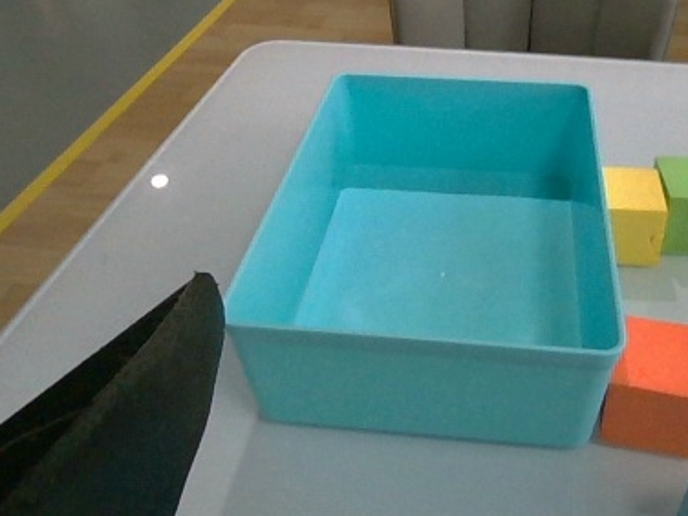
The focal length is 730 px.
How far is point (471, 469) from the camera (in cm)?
45.6
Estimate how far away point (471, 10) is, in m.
1.05
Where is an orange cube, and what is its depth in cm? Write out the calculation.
Location: (661, 381)
Edge pixels: (649, 451), (672, 323)
Apparent size = sqrt((672 - 649)^2 + (451 - 323)^2) = 130 px
Physical size: about 8.1 cm
Distance = focal length * physical size / apparent size = 730 * 8.1 / 130 = 45.5 cm
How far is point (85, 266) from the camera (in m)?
0.62
